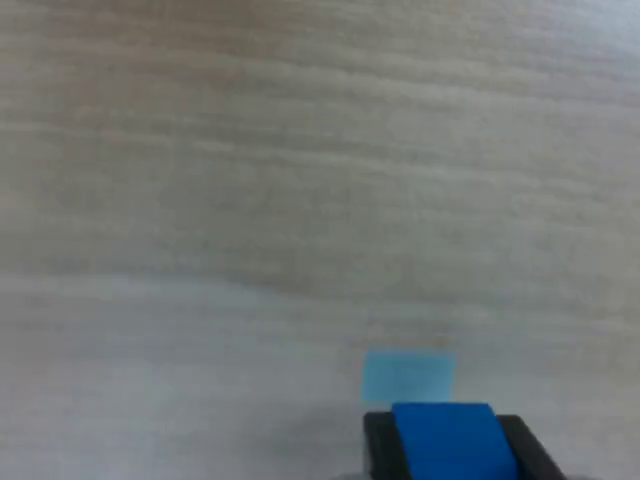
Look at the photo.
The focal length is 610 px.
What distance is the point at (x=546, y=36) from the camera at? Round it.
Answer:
6 inches
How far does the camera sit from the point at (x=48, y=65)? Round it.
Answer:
6 inches
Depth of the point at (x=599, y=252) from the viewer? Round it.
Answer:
7 inches
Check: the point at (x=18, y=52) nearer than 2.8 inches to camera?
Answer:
No
